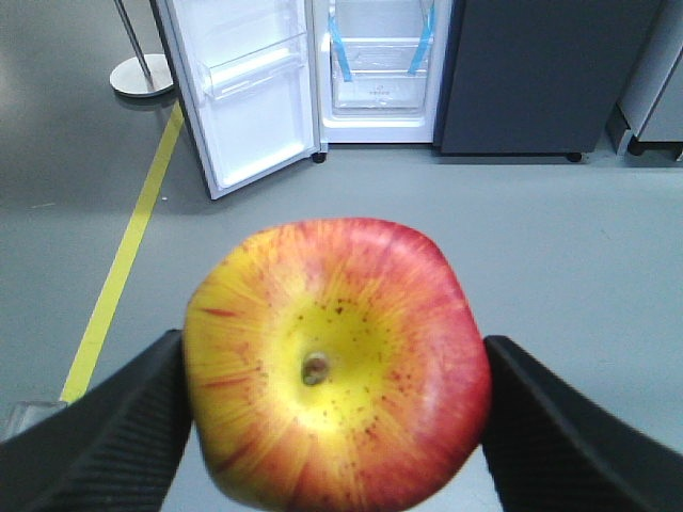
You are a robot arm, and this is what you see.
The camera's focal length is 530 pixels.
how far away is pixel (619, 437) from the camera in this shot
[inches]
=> Around 3.1 inches
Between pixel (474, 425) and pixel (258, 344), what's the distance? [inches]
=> Around 1.8 inches
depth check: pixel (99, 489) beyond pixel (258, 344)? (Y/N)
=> N
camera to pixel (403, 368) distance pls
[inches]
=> Around 4.0 inches
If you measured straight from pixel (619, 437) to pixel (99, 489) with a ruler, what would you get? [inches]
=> Around 3.0 inches
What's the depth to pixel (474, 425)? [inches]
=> Around 4.1 inches
